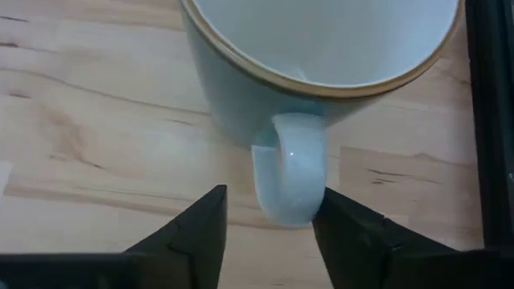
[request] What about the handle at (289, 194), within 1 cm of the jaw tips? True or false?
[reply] False.
